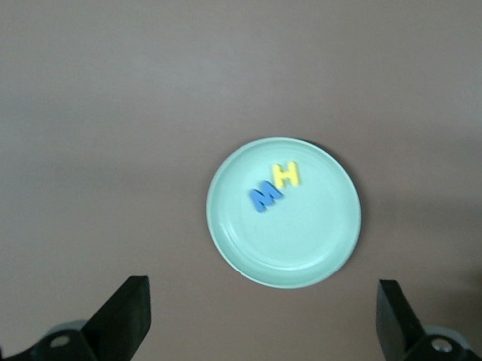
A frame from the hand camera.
> Express, in the camera's frame, the shift needed to bring the yellow letter at <281, 176> to the location of the mint green plate at <288, 246>: left/right, up/down, forward/back.
A. 0.9 cm right, 9.5 cm up, 1.5 cm forward
B. 0.9 cm right, 9.5 cm down, 1.5 cm forward
B.
> Is the mint green plate at <288, 246> less than 8 cm wide from edge to edge?
A. No
B. Yes
A.
